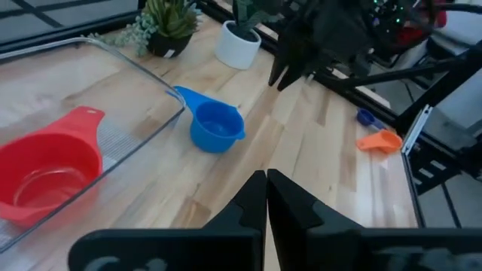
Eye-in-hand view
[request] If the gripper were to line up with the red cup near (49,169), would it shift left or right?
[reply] My answer: left.
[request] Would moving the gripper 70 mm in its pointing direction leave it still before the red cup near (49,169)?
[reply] yes
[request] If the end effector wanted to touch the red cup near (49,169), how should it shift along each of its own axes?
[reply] It's 221 mm left, 66 mm down and 137 mm forward.
